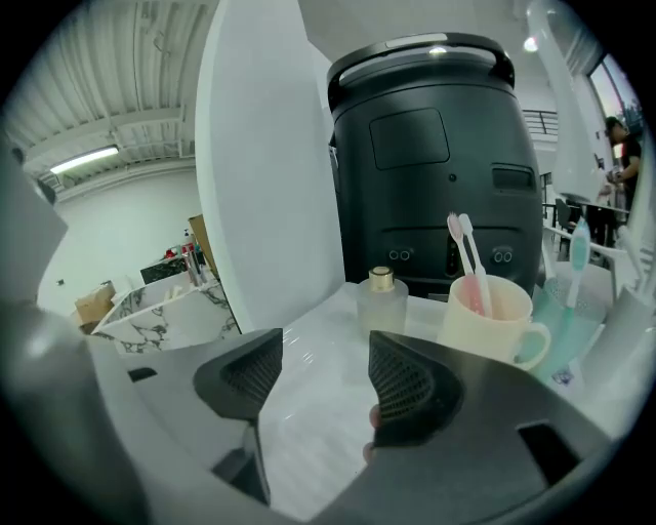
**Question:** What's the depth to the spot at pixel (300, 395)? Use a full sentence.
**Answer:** Seen from the camera, the spot at pixel (300, 395) lies at a depth of 13.5 cm.

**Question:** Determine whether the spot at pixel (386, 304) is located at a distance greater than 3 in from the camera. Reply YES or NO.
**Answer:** YES

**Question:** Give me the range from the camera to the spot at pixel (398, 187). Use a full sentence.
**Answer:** The z-distance from the camera to the spot at pixel (398, 187) is 29.7 cm.

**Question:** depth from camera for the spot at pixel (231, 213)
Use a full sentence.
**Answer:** The depth of the spot at pixel (231, 213) is 18.4 cm.

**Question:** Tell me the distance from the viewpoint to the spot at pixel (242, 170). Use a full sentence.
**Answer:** The spot at pixel (242, 170) appears at a camera distance of 18.6 cm.

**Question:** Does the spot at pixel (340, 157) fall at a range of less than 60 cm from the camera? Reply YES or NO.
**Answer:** YES

